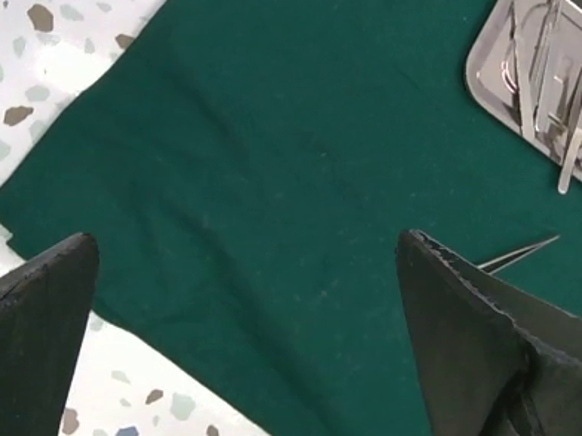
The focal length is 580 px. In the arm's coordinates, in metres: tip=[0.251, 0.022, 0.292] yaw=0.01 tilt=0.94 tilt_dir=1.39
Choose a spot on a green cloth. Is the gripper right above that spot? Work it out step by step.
Green cloth: pixel (288, 119)
Going straight down, the gripper lands at: (163, 203)
Gap right in the image: about 0.095 m
Gap up in the image: about 0.065 m
Image right, in the arm's axes = (cos(yaw), sin(yaw)) = (cos(0.01), sin(0.01)) = (1.000, 0.010)
Image up, in the arm's axes = (-sin(yaw), cos(yaw)) = (-0.010, 1.000)
Move = gap right * image right + gap up * image up = 0.095 * (1.000, 0.010) + 0.065 * (-0.010, 1.000) = (0.094, 0.066) m
New position = tip + move = (0.251, 0.022) + (0.094, 0.066) = (0.345, 0.088) m
Length of the move = sqrt(0.094^2 + 0.066^2) = 0.115 m
Lined up (within 0.02 m)? 0.115 >= 0.02, so no
